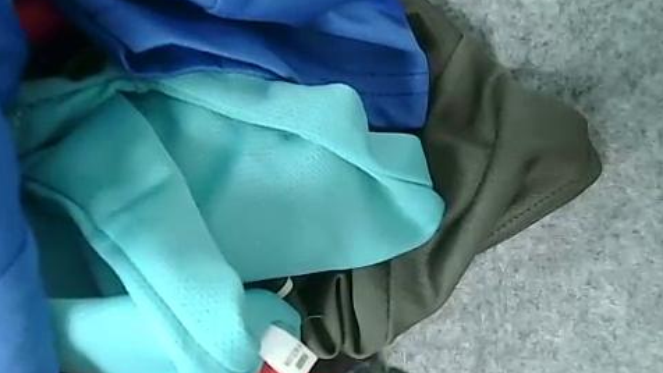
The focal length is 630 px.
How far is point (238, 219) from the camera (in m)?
0.158
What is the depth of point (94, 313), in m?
0.136
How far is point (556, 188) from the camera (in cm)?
20.8
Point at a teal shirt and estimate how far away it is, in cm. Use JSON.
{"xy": [180, 189], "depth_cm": 14.6}
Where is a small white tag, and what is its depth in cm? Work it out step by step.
Pixel: (283, 351)
Edge pixels: (262, 339), (308, 371)
Apparent span = sqrt((308 - 262)^2 + (371 - 339)^2) = 56 px
Physical span ≈ 1.4 cm
Depth = focal length * physical span / apparent span = 630 * 1.4 / 56 = 15.8 cm
